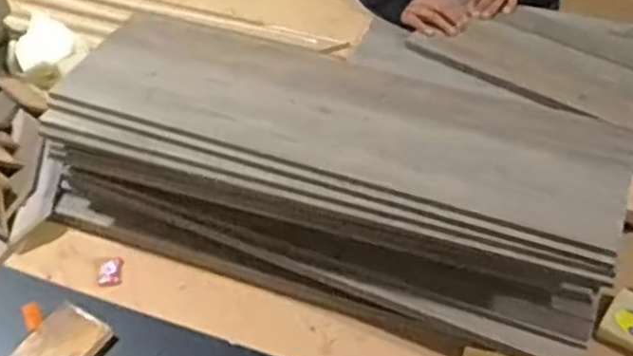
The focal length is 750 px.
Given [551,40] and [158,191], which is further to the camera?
[551,40]

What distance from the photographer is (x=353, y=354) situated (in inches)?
34.39

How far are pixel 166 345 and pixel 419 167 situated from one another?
35.6cm

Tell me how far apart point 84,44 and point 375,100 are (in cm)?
54.7

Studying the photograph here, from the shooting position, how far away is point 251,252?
922mm

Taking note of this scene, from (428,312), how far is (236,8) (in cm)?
78.3

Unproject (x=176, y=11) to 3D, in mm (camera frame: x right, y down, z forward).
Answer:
(-259, -305, 1371)

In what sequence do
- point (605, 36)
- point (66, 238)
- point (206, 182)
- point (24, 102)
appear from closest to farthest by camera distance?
1. point (206, 182)
2. point (66, 238)
3. point (24, 102)
4. point (605, 36)

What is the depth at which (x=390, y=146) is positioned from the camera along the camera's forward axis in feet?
2.759

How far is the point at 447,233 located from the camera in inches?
31.29

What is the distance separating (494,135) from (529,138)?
37mm

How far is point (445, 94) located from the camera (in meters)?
0.889

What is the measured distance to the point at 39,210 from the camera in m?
1.002

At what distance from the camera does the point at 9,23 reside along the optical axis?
49.68 inches

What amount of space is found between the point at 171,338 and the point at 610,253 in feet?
1.612

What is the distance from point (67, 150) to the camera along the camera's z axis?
3.076 feet

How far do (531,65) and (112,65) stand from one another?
661 millimetres

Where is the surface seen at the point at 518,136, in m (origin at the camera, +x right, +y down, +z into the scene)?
(0.223, -0.046, 0.838)

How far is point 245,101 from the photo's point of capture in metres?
0.914

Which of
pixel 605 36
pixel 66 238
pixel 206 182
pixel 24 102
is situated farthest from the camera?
pixel 605 36

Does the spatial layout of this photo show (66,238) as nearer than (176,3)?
Yes

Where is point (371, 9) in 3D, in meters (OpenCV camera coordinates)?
(0.099, -0.304, 1.360)

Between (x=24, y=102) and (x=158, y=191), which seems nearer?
(x=158, y=191)
